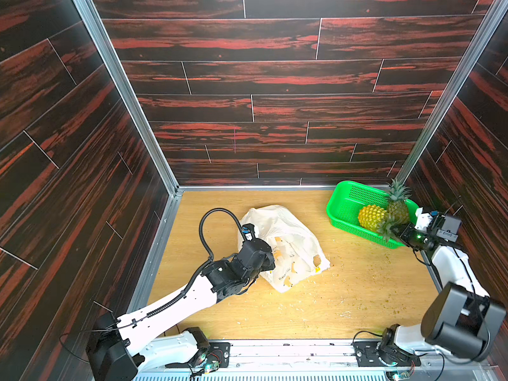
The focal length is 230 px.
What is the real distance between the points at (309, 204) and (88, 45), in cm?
99.9
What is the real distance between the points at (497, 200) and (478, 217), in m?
0.084
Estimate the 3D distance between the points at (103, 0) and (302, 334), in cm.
120.5
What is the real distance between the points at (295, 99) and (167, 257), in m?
0.830
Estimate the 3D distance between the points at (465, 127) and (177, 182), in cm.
127.7
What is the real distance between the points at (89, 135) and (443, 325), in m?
1.019
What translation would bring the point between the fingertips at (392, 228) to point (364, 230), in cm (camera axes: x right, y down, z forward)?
-7.2, 1.6, 8.0
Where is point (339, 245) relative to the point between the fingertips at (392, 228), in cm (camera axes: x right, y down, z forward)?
-15.6, 8.6, 14.7
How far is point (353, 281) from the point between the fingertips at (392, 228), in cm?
25.3
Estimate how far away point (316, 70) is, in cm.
80.2
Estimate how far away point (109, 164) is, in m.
0.789
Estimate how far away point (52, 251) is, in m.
0.584
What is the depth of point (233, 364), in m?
0.735
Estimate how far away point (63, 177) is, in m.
0.615
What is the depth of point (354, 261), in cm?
97.1
